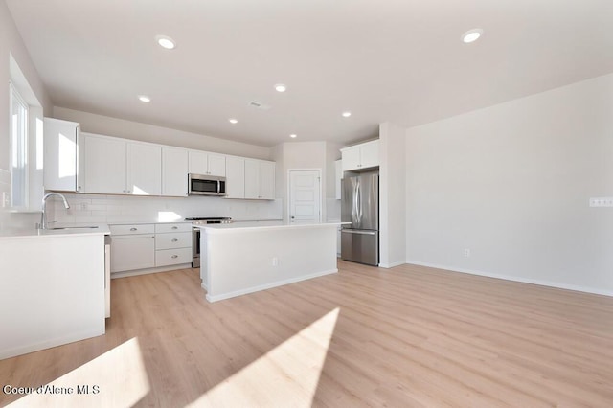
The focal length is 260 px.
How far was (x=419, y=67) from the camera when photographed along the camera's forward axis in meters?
2.81

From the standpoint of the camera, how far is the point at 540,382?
1567mm

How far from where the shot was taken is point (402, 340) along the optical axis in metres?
2.08

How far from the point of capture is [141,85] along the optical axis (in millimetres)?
3217

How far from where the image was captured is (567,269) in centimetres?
336

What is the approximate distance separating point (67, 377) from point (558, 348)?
3.41m

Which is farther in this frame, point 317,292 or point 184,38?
point 317,292

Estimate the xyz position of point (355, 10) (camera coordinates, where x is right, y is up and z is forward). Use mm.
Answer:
(382, 1503, 2002)

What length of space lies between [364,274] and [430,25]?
11.0 ft

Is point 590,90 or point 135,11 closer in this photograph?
point 135,11

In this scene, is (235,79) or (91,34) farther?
(235,79)

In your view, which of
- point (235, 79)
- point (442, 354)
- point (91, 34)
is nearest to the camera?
point (442, 354)

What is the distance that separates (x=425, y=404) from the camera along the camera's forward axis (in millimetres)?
1389

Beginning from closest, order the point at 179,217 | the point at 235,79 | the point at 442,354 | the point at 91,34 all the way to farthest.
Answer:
1. the point at 442,354
2. the point at 91,34
3. the point at 235,79
4. the point at 179,217

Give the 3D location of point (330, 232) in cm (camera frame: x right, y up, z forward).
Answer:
(41, -47, 430)

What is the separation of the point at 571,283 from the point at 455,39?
3401mm

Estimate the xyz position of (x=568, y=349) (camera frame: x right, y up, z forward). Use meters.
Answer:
(1.97, -1.09, 1.94)

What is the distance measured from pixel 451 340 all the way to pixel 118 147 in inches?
200

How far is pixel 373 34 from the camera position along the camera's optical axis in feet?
7.45

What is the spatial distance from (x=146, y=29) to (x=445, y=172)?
4.56 m

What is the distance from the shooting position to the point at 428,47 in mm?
2461

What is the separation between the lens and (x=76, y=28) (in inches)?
86.5

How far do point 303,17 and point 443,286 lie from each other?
11.6 ft
